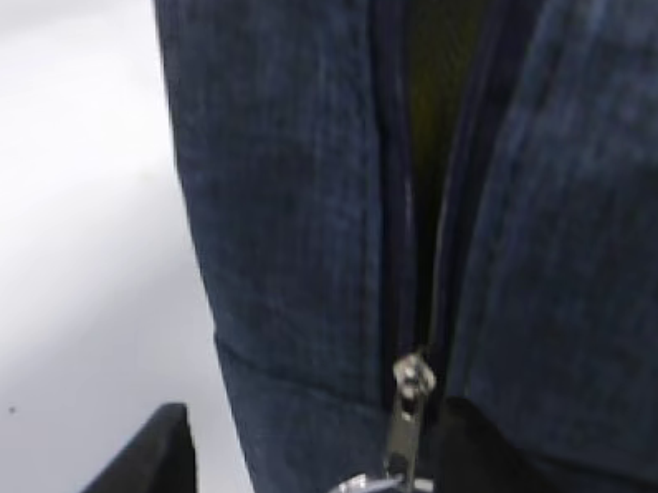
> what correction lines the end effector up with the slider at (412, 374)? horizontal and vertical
right by 0.7 inches, up by 0.1 inches
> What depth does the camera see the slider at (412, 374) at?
5.5 inches
